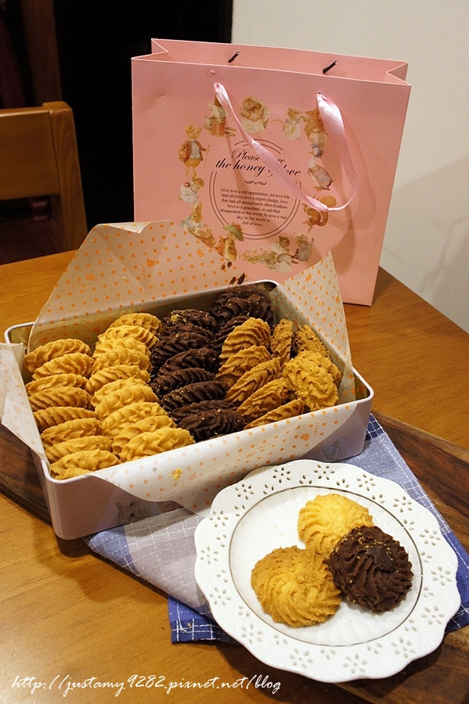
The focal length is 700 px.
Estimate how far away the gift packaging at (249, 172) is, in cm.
80.4
